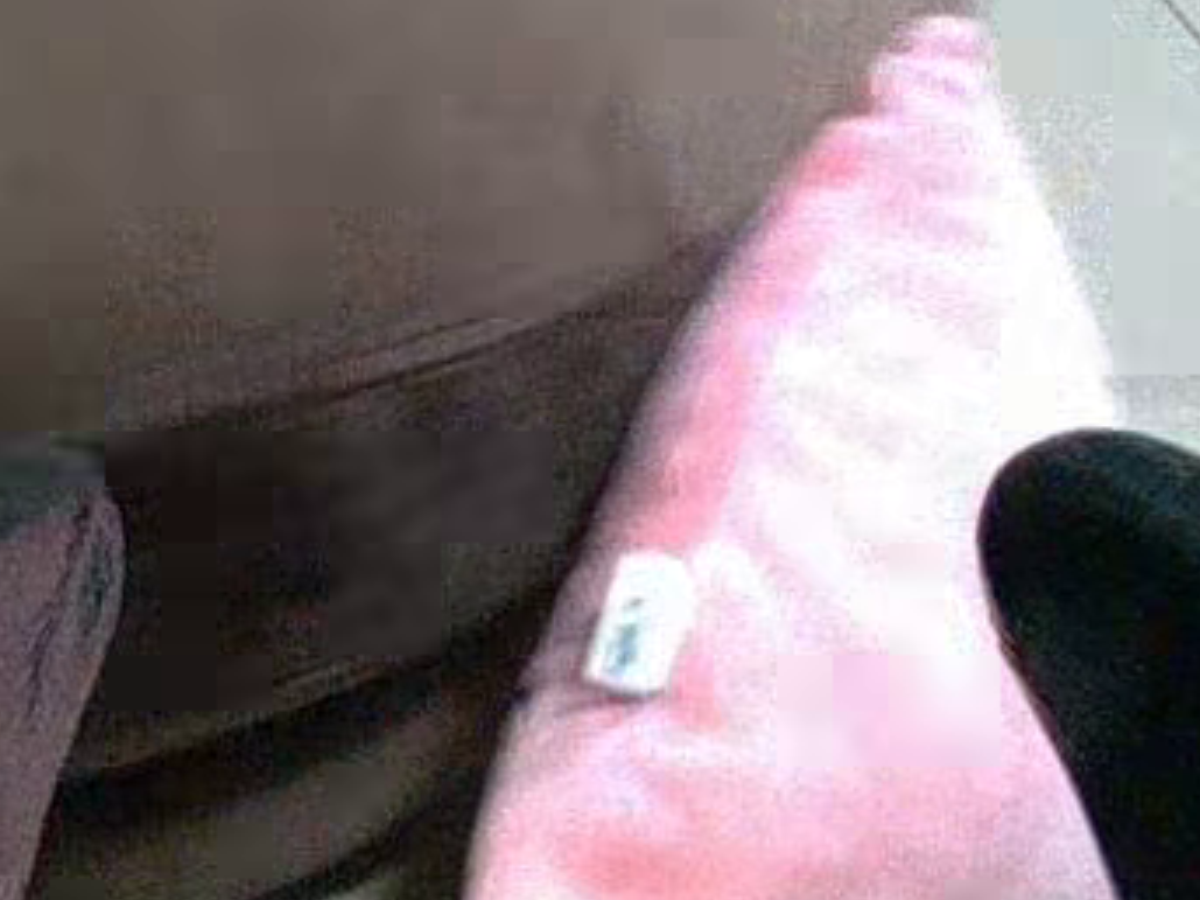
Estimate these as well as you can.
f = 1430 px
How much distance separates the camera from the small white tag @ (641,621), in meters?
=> 0.334 m
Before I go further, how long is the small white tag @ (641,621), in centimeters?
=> 3.5 cm
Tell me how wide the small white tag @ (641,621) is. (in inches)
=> 0.8 in
